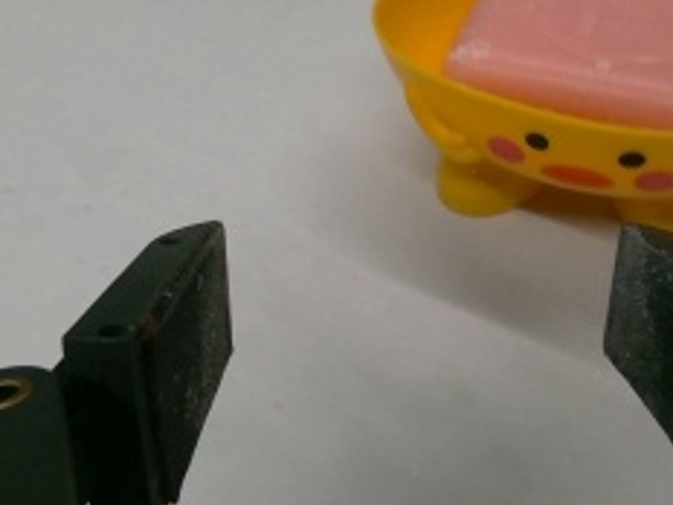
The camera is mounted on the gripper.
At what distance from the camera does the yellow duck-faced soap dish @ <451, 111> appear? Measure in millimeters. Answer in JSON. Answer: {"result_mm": 154}
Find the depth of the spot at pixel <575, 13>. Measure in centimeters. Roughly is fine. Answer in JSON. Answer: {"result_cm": 16}
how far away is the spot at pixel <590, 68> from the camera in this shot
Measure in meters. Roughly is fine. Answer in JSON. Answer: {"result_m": 0.14}
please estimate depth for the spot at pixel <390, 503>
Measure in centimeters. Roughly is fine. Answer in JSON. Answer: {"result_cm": 15}
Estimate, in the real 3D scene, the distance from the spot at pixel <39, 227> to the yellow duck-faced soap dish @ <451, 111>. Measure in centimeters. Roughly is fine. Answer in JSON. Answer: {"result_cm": 15}
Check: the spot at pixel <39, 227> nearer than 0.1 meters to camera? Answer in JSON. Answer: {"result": false}
